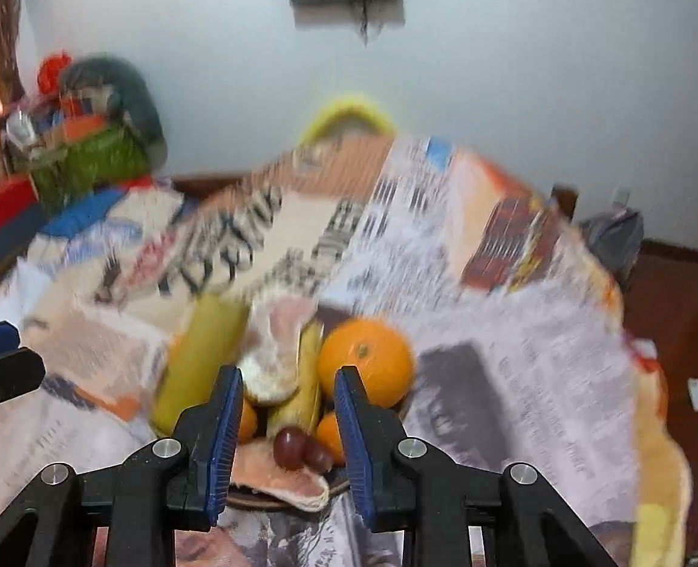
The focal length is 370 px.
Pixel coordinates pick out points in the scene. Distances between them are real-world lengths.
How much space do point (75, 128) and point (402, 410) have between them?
1635 mm

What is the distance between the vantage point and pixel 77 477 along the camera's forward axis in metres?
0.056

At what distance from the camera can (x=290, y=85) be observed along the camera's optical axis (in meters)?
1.354

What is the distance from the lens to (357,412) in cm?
9.7

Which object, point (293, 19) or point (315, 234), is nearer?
point (315, 234)

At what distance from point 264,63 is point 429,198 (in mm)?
1144

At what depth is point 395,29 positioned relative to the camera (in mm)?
1163

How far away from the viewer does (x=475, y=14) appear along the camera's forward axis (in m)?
1.068

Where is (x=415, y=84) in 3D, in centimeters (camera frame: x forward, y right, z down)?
(128.9, 28.5, -76.1)

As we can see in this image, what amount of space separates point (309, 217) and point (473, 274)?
10.03 inches

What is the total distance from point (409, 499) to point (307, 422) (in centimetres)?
17.6

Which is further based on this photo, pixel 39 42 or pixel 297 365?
pixel 39 42

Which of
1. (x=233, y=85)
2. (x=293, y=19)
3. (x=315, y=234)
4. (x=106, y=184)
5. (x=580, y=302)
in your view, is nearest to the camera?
(x=580, y=302)

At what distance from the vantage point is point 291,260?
1.566ft

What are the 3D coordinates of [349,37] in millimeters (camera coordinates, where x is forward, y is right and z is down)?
(1203, 40, -931)

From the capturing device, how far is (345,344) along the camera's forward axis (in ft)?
0.825

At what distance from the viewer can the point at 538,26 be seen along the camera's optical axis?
1.037 metres

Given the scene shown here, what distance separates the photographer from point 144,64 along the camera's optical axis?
1.315 metres

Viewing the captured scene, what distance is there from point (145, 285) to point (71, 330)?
0.107 meters

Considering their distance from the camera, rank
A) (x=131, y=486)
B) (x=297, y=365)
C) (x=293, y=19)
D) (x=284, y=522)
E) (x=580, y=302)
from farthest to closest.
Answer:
(x=293, y=19) → (x=580, y=302) → (x=297, y=365) → (x=284, y=522) → (x=131, y=486)

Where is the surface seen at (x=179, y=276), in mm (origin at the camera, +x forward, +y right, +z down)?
(412, -199, -9)

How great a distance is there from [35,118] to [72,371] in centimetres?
178.2

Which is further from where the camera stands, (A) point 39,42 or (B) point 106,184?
(A) point 39,42
